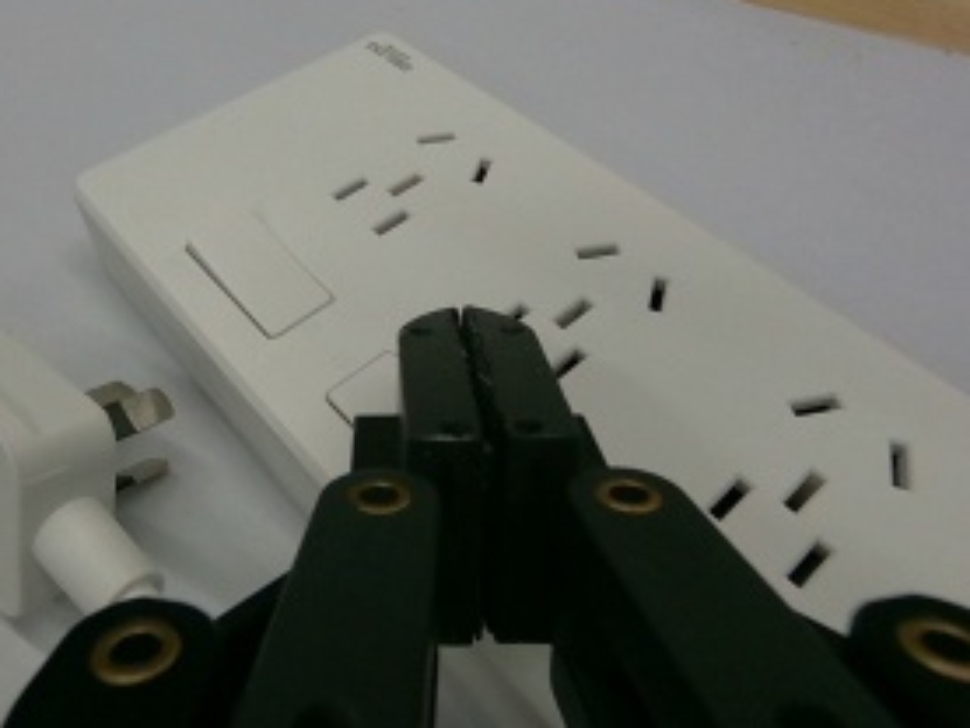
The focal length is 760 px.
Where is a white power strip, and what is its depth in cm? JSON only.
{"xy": [362, 201], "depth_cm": 14.9}
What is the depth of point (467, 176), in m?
0.15
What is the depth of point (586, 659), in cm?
6.9
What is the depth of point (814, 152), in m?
0.19
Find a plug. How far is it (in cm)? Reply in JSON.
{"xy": [12, 435], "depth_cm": 10.2}
